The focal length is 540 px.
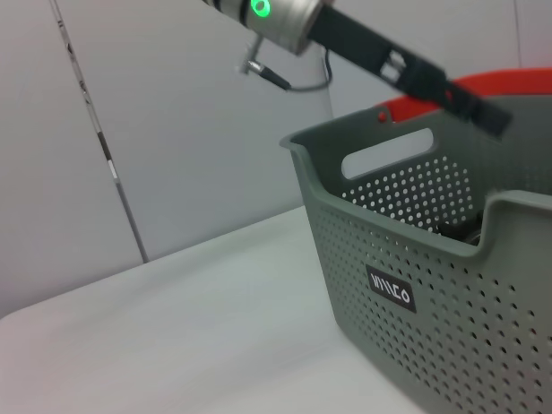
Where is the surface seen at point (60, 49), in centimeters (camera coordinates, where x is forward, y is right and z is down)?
(76.7, -30.0, -21.9)

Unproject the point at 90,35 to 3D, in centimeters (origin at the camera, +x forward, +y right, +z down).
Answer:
(77.6, -26.1, -24.2)

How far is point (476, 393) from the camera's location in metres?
0.329

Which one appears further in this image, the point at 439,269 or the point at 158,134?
the point at 158,134

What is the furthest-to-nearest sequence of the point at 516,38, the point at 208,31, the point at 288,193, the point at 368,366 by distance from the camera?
the point at 288,193
the point at 208,31
the point at 516,38
the point at 368,366

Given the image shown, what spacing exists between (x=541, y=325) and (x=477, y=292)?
0.039 m

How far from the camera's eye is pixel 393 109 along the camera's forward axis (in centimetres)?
55.5

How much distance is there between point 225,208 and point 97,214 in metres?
0.203

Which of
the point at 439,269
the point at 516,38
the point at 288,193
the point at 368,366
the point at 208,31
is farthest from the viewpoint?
the point at 288,193

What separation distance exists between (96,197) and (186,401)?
0.429 m

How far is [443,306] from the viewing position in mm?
329

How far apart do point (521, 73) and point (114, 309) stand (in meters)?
0.564

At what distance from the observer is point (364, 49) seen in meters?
0.392

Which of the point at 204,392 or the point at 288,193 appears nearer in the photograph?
the point at 204,392

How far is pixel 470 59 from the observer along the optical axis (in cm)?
61.9

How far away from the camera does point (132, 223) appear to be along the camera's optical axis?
0.863m

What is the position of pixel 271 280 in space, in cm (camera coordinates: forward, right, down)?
(69.4, -0.6, 9.5)

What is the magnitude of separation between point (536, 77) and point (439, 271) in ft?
0.971

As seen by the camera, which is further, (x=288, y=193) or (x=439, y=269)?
(x=288, y=193)

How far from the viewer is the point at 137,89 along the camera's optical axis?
0.815m

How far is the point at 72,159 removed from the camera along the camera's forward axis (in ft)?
2.652

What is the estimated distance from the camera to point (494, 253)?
0.270m

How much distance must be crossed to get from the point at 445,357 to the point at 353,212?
4.37 inches
